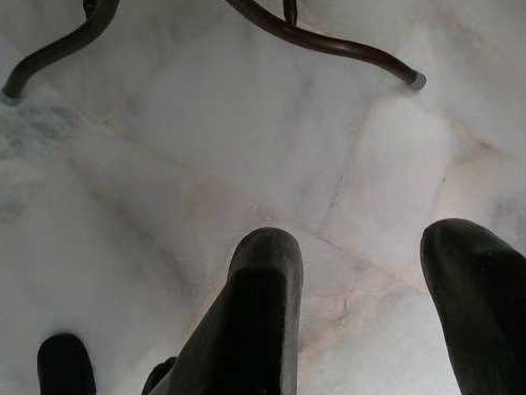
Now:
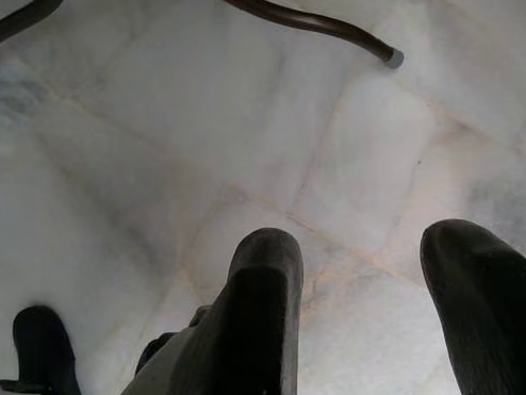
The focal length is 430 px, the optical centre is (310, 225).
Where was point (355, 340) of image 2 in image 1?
[386, 357]
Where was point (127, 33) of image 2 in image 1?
[156, 59]
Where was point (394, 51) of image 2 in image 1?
[417, 74]
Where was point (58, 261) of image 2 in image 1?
[88, 284]
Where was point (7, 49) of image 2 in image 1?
[40, 78]
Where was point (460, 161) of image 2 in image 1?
[483, 178]
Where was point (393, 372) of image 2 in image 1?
[425, 388]
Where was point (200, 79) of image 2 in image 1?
[229, 102]
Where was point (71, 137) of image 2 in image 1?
[102, 161]
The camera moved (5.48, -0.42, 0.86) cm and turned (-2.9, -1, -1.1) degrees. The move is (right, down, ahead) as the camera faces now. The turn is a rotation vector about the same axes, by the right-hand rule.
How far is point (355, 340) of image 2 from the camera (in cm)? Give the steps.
In image 1: (386, 357)
Lens distortion: small
Corrected for the turn = (386, 357) rotated by (2.9, 1, 1.1) degrees = (390, 335)
Parallax in x = 390 - 355 = 35 px
Pixels from centre = 390 - 310 = 80 px
Depth = (focal length * move right - pixels from centre * move ahead) / parallax = (430 * 5.48 - 80 * 0.86) / 35 = (2356.4 - 68.8) / 35 = 2287.6 / 35 = 65.4 cm
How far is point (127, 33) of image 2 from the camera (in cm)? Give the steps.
In image 1: (156, 59)
Lens distortion: small
Corrected for the turn = (156, 59) rotated by (2.9, 1, 1.1) degrees = (165, 32)
Parallax in x = 165 - 127 = 38 px
Pixels from centre = 165 - 310 = -145 px
Depth = (focal length * move right - pixels from centre * move ahead) / parallax = (430 * 5.48 - (-145) * 0.86) / 38 = (2356.4 - (-124.7)) / 38 = 2481.1 / 38 = 65.3 cm
